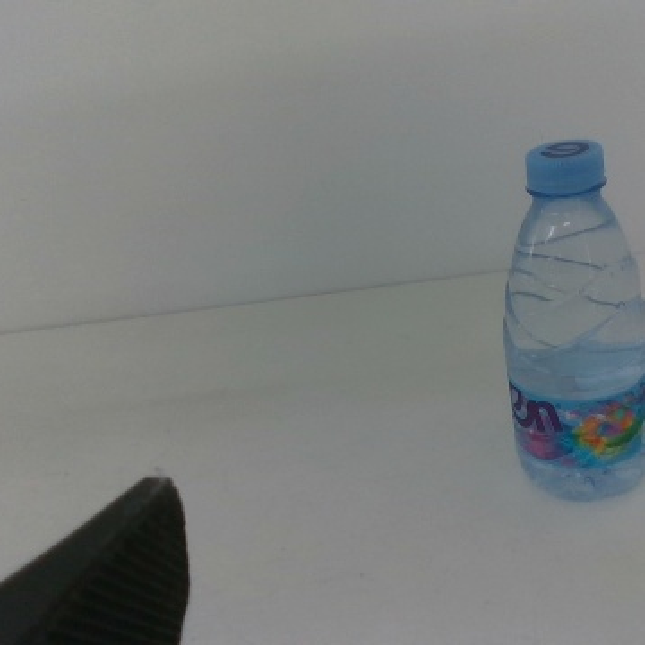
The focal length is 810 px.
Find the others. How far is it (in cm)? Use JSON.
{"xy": [574, 341], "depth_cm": 33.5}
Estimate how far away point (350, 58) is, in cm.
55.7
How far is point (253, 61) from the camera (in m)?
0.563
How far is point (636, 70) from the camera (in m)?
0.551
